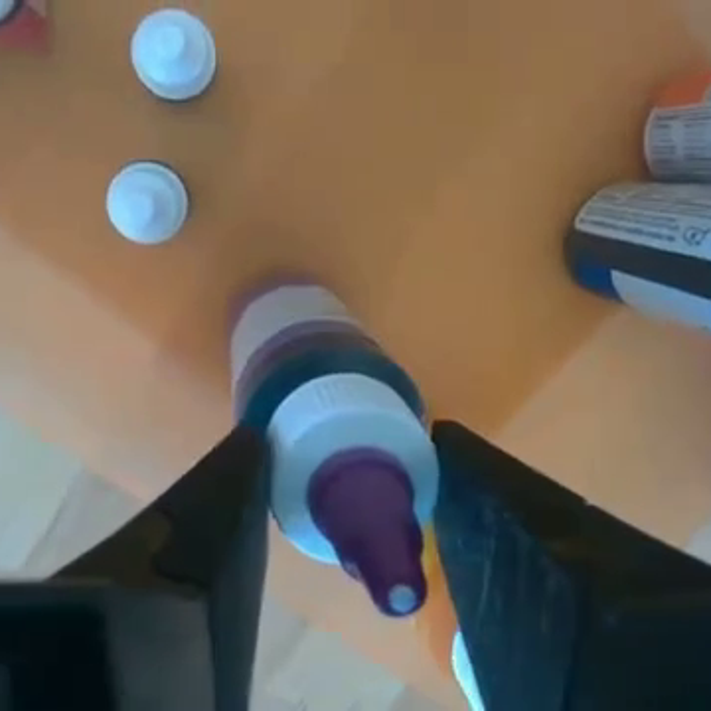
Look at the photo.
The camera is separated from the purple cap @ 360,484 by 87 millimetres.
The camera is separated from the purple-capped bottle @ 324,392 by 98 millimetres.
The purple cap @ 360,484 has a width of 11 millimetres.
